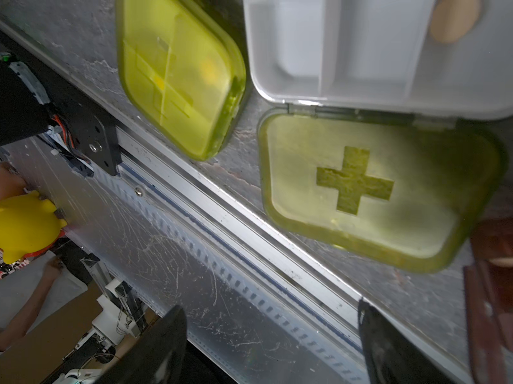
Operator check: the round beige pill located at (456, 15) left or right of TCP?
A: left
B: right
B
What is the forward (approach-axis) distance from the jaw tips to the round beige pill located at (456, 15)?
0.9 in
Relative to the claw's center line in the wrist camera, how far up or down is the round beige pill located at (456, 15)?
A: up: 4.1 in
B: down: 4.1 in
A
